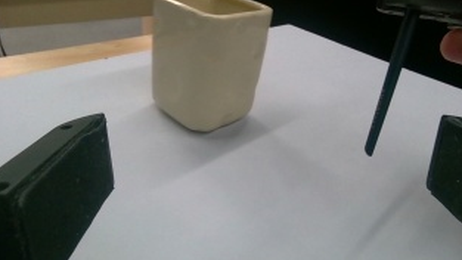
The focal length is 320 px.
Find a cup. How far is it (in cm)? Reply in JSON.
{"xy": [211, 22], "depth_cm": 23.3}
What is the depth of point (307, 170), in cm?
27.4
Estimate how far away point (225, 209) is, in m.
0.225
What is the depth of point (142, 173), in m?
0.240
